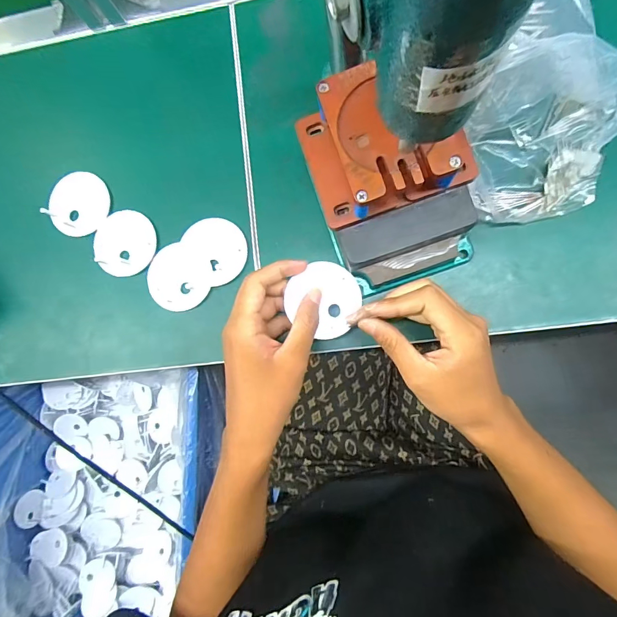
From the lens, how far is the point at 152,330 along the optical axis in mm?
369

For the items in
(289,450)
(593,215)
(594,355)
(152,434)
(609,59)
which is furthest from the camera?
(594,355)

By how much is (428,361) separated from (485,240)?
129 mm

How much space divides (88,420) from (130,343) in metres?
0.494

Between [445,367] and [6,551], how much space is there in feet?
2.454

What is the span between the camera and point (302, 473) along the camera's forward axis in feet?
1.508

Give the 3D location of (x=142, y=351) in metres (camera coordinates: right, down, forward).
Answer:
(-0.159, 0.041, 0.374)

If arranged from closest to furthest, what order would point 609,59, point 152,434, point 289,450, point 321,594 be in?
1. point 321,594
2. point 609,59
3. point 289,450
4. point 152,434

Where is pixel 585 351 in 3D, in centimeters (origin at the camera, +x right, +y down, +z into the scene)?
(67.3, 10.4, 94.8)

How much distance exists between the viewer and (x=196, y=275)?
1.184 feet

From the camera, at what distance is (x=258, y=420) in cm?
28.9

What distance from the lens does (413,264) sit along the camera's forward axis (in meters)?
0.314

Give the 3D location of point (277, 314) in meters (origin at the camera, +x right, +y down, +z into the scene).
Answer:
(-0.026, 0.005, 0.337)

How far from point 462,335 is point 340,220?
0.387 feet

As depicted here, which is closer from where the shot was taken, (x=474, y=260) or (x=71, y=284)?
(x=474, y=260)

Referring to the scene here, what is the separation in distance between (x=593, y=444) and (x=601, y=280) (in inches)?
33.60

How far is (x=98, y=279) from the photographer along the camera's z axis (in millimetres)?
374

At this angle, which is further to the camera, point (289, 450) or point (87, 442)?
point (87, 442)

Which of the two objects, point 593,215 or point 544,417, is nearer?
point 593,215

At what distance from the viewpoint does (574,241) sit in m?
0.328

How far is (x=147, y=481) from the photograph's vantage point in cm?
71.6

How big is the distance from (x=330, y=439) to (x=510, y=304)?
0.250 m

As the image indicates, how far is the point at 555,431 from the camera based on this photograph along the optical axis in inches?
38.15
